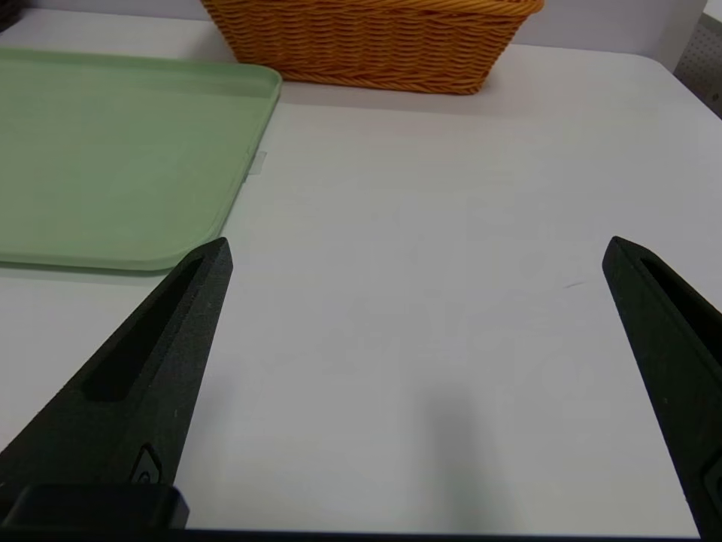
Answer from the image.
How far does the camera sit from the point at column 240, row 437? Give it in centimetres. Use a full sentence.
The depth of the point at column 240, row 437 is 19.7 centimetres.
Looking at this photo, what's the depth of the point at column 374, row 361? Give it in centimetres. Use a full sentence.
The point at column 374, row 361 has a depth from the camera of 22.6 centimetres.
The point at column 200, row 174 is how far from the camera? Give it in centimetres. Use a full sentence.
From where the picture was taken, the point at column 200, row 174 is about 32.9 centimetres away.
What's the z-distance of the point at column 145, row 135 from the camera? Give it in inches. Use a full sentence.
Relative to the camera, the point at column 145, row 135 sits at a depth of 14.3 inches.
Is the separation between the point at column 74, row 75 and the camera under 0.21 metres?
no
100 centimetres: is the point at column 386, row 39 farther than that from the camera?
no
